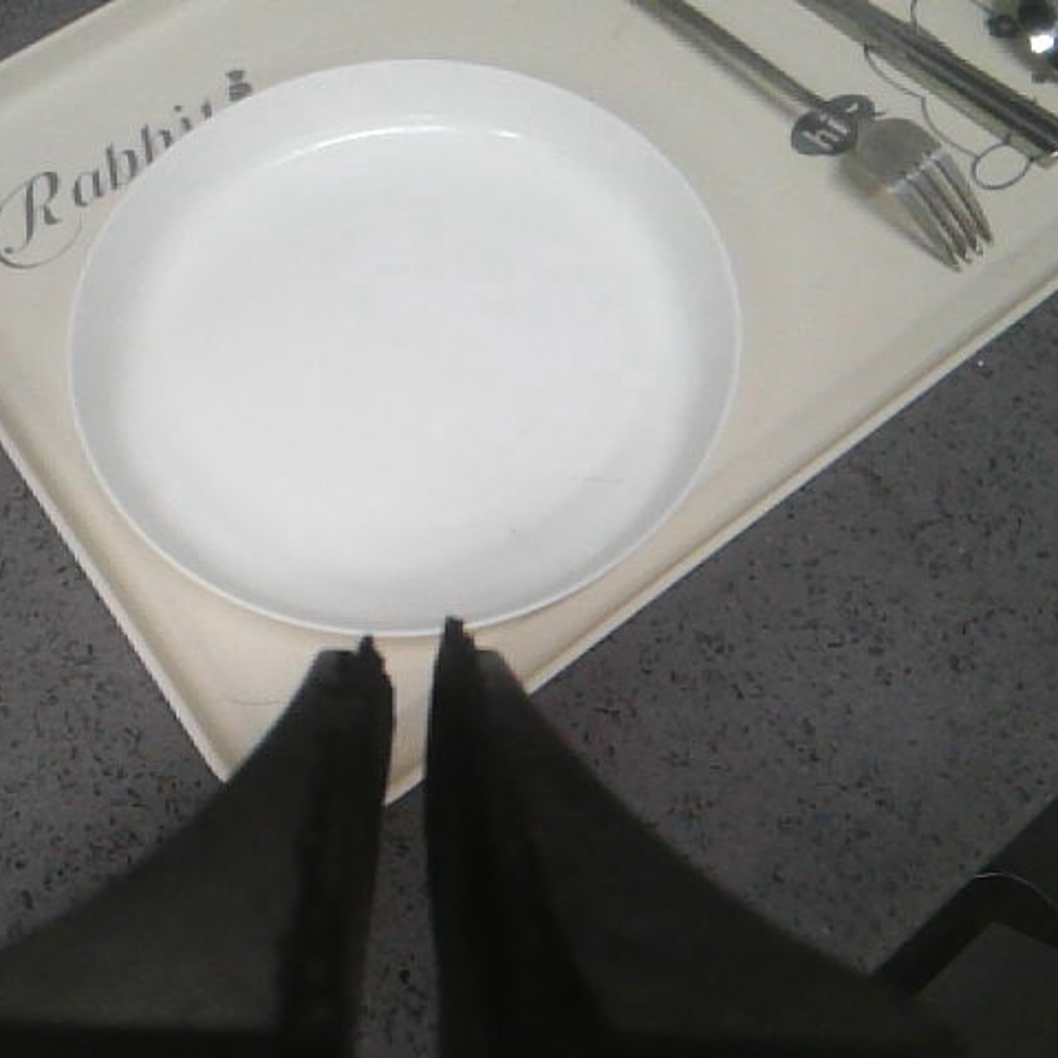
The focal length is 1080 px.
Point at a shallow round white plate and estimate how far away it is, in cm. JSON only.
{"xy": [406, 320], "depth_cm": 32.0}
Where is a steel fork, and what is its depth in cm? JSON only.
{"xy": [898, 153], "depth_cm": 33.1}
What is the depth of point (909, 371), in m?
0.30
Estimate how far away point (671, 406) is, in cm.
30.2
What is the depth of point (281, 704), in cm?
27.3
